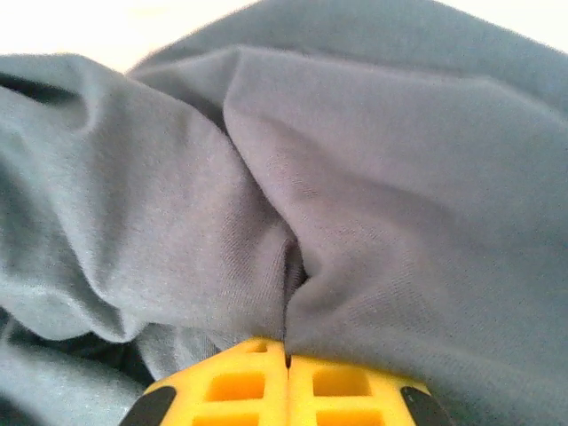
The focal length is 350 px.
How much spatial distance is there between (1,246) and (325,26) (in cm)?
15.7

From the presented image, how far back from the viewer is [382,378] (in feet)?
0.217

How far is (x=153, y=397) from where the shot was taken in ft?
0.198

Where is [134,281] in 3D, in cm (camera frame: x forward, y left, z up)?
(10.0, 4.3, -1.9)

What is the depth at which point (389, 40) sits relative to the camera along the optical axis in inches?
6.20

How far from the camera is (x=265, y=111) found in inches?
5.25

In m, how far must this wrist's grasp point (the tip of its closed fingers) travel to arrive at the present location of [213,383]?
0.029

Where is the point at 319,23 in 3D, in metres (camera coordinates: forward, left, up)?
(0.166, -0.017, 0.093)

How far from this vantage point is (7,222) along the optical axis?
0.105 m

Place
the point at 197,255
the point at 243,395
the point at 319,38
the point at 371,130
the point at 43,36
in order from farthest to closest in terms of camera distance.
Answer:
the point at 43,36
the point at 319,38
the point at 371,130
the point at 197,255
the point at 243,395

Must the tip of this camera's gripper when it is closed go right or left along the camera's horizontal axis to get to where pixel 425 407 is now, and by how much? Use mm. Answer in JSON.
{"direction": "right", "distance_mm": 23}

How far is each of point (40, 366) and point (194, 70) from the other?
0.440 feet

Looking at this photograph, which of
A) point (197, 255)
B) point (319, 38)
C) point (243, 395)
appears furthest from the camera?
point (319, 38)

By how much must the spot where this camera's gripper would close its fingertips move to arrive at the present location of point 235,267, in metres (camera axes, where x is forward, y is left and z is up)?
(0.003, 0.014, 0.021)

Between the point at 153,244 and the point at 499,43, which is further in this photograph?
the point at 499,43

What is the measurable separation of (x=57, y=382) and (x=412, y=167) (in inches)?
6.08

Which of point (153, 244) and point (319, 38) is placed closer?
point (153, 244)

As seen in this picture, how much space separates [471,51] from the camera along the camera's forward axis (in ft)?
0.488

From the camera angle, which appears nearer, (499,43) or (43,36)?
(499,43)

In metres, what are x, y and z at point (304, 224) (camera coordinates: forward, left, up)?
(0.101, -0.006, -0.002)

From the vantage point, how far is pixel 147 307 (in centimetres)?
9.9

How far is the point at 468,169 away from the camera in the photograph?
0.405 ft

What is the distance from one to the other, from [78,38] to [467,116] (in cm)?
24.9

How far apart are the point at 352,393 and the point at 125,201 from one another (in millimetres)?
84

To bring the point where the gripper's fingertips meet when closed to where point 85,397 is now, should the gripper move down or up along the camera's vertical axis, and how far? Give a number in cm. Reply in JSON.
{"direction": "down", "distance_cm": 3.2}

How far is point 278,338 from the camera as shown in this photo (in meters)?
0.084

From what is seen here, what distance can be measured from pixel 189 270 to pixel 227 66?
0.298ft
